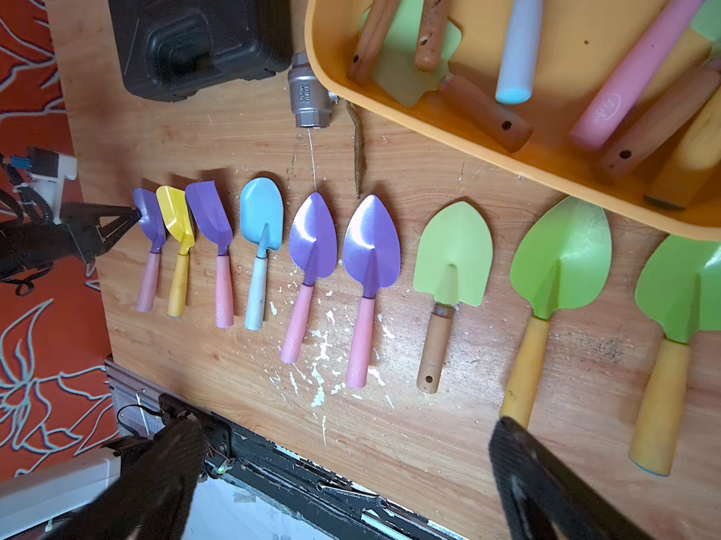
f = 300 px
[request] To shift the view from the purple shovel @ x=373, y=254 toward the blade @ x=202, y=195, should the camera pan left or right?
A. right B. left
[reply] B
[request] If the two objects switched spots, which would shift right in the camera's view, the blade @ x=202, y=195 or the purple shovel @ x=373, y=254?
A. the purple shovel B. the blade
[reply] B
